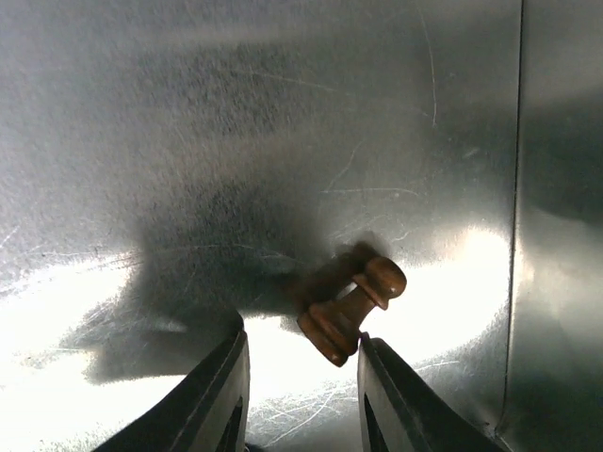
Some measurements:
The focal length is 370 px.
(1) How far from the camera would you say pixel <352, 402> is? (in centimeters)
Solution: 11.0 centimeters
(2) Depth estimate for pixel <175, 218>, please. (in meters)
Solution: 0.083 meters
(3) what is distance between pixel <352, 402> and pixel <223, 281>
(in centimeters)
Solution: 5.6 centimeters
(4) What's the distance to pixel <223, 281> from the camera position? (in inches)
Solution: 3.5 inches
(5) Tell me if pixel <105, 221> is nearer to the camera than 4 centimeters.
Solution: no
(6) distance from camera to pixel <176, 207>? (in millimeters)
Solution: 82 millimeters
